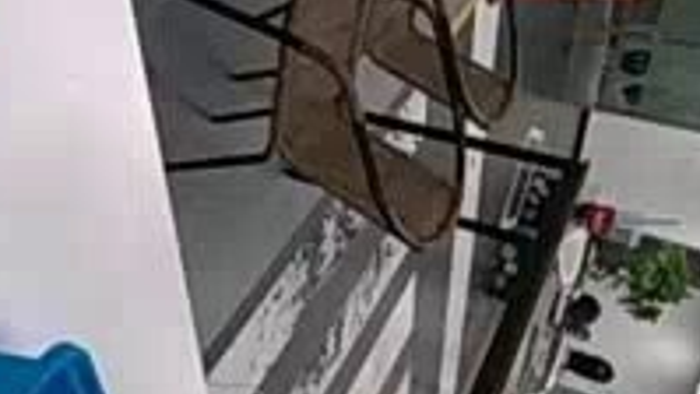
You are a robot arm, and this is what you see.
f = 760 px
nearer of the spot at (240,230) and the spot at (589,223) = the spot at (589,223)
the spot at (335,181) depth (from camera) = 1.69 metres
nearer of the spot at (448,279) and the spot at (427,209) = the spot at (427,209)
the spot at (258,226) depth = 2.66 metres
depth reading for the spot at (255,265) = 2.71 metres
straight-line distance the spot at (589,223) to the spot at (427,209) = 0.59 metres
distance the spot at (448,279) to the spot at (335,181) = 4.32 metres
